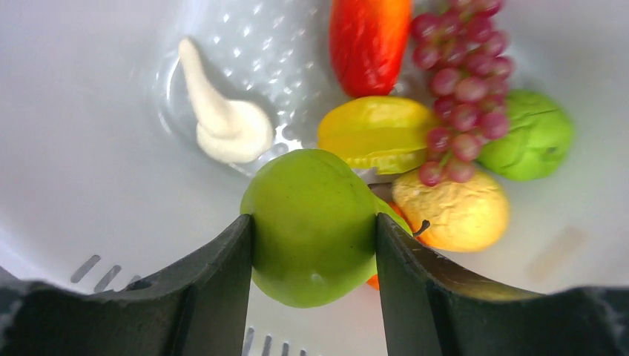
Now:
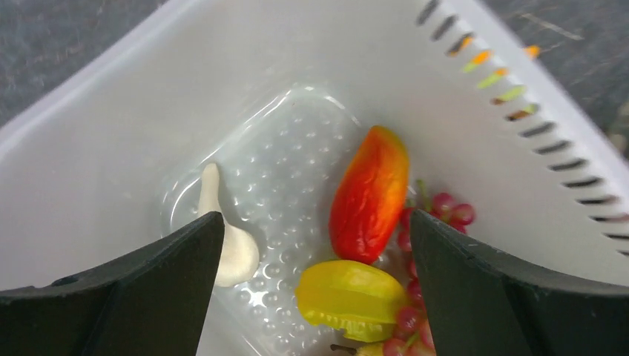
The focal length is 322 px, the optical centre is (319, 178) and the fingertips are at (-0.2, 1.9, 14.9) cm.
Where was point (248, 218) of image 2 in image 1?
[247, 87]
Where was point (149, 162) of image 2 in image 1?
[121, 61]
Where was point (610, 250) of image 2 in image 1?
out of view
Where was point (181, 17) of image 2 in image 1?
out of view
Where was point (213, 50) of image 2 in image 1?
out of view
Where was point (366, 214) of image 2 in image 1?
[368, 39]
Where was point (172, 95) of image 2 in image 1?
out of view
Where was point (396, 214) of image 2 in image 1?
[404, 28]
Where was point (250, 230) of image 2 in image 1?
[252, 99]
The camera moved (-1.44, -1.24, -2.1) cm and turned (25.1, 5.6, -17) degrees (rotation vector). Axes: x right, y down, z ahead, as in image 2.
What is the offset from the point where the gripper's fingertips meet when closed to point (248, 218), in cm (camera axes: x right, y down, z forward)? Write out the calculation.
Match in image 1: (247, 87)
Lens distortion: small
With the camera's turn undone = (247, 87) rotated by (-25.1, -5.6, 17) degrees = (225, 207)
Parallax in x = 225 − 248 = -23 px
Pixels from centre = 225 − 319 = -94 px
Depth = (focal length × move right − pixels from centre × move ahead) / parallax = (322 × (-1.44) − (-94) × (-2.1)) / (-23) = (-463.68 − 197.4) / (-23) = -661.08 / (-23) = 28.7 cm
Right of the camera = (x − centre x) × depth / focal length = (248 − 319) × 28.7 / 322 = -6.3 cm
Down from the camera = (y − centre y) × depth / focal length = (218 − 178) × 28.7 / 322 = 3.6 cm
Offset = (right, down, depth) − fingertips = (-6.3, 3.6, 28.7) − (-0.2, 1.9, 14.9) = (-6.1, 1.7, 13.8) cm
Between the fingers? no
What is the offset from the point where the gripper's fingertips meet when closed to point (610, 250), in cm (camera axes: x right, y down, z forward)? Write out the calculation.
Match in image 1: out of view, so can't triangulate
Depth ≈ 17.5 cm
Right of the camera ≈ 16.0 cm
Down from the camera ≈ 3.9 cm
Offset = (right, down, depth) − fingertips = (16.0, 3.9, 17.5) − (-0.2, 1.9, 14.9) = (16.2, 2.0, 2.6) cm
Between the fingers? no
